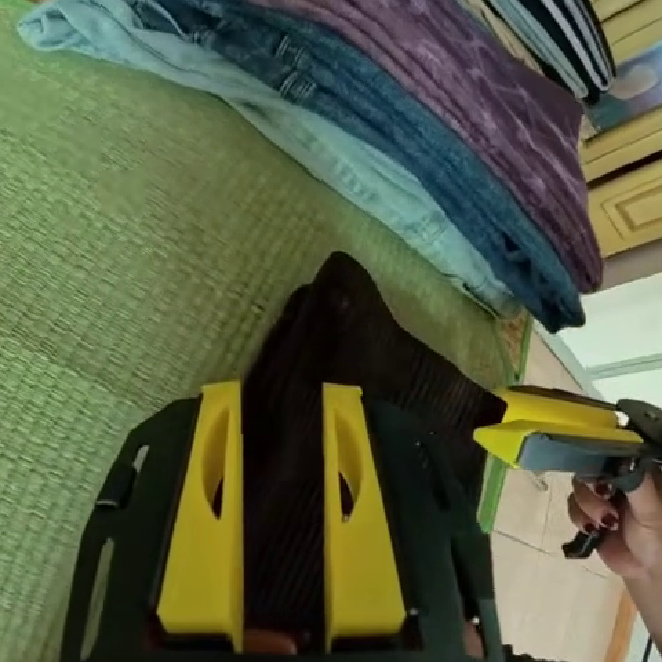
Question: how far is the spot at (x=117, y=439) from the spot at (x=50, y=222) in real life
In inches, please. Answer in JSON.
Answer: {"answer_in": 6.2}

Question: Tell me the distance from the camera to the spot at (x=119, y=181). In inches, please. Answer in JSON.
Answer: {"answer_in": 10.1}

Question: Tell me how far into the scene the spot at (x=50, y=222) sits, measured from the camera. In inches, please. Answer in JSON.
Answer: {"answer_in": 8.7}

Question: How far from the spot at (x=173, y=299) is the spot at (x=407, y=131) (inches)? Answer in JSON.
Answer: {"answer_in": 8.5}

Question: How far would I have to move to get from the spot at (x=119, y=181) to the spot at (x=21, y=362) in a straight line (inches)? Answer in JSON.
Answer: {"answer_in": 5.9}

